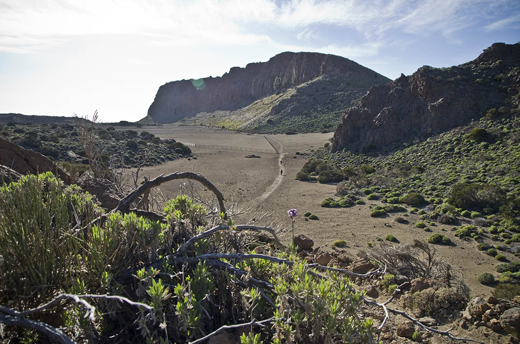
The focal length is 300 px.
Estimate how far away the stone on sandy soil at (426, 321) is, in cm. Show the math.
Opposite edges: (420, 317), (435, 325)
Real span ≈ 25.8 cm
Apparent span = √((435 - 420)² + (325 - 317)²) = 17 px
Distance from the camera = focal length · real span / apparent span = 300 · 25.8 / 17 = 455.3 cm
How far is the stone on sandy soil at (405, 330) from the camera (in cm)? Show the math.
Opposite edges: (396, 330), (415, 330)
Real span ≈ 25.5 cm
Apparent span = 415 - 396 = 19 px
Distance from the camera = focal length · real span / apparent span = 300 · 25.5 / 19 = 402.6 cm
